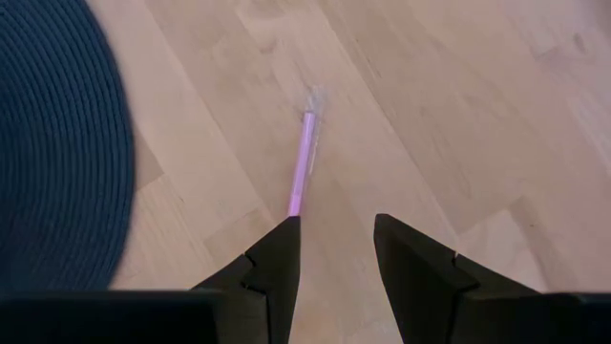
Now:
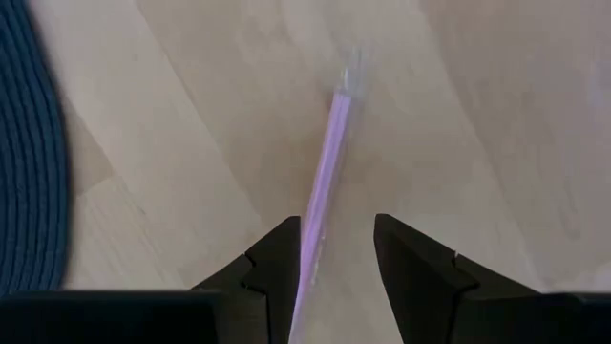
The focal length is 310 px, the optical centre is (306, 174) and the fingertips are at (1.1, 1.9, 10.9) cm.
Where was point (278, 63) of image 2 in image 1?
[270, 97]
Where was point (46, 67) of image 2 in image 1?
[125, 107]
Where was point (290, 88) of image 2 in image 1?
[278, 112]
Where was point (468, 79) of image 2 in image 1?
[386, 101]
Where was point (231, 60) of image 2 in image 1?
[241, 97]
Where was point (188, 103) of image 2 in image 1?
[214, 126]
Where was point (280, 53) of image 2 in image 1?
[271, 91]
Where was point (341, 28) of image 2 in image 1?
[306, 74]
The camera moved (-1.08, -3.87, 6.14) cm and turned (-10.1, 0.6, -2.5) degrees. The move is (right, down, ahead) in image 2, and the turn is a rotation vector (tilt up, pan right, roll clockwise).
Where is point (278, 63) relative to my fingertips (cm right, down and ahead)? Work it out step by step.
Match in image 1: (270, 97)
Lens distortion: small
Without the rotation = (270, 97) rotated by (10.1, -0.6, 2.5) degrees = (269, 34)
Disparity in y = 34 − 63 = -29 px
Pixels from centre = 34 − 174 = -140 px
Depth = (focal length × move down − pixels from centre × move ahead) ÷ disparity = (310 × (-3.87) − (-140) × 6.14) ÷ (-29) = (-1199.7 − (-859.6)) ÷ (-29) = -340.1 ÷ (-29) = 11.7 cm
Right of the camera = (x − centre x) × depth ÷ focal length = (278 − 306) × 11.7 ÷ 310 = -1.1 cm
Down from the camera = (y − centre y) × depth ÷ focal length = (63 − 174) × 11.7 ÷ 310 = -4.2 cm
Offset = (right, down, depth) − fingertips = (-1.1, -4.2, 11.7) − (1.1, 1.9, 10.9) = (-2.2, -6.1, 0.8) cm
Between the fingers? no
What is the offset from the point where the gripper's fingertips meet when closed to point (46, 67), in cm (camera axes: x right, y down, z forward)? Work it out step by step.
Match in image 1: (125, 107)
Lens distortion: small
Without the rotation = (125, 107) rotated by (10.1, -0.6, 2.5) degrees = (114, 38)
Disparity in x = 114 − 46 = 68 px
Pixels from centre = 114 − 306 = -192 px
Depth = (focal length × move right − pixels from centre × move ahead) ÷ disparity = (310 × (-1.08) − (-192) × 6.14) ÷ 68 = (-334.8 − (-1178.88)) ÷ 68 = 844.08 ÷ 68 = 12.4 cm
Right of the camera = (x − centre x) × depth ÷ focal length = (46 − 306) × 12.4 ÷ 310 = -10.4 cm
Down from the camera = (y − centre y) × depth ÷ focal length = (67 − 174) × 12.4 ÷ 310 = -4.3 cm
Offset = (right, down, depth) − fingertips = (-10.4, -4.3, 12.4) − (1.1, 1.9, 10.9) = (-11.5, -6.2, 1.5) cm
Between the fingers? no
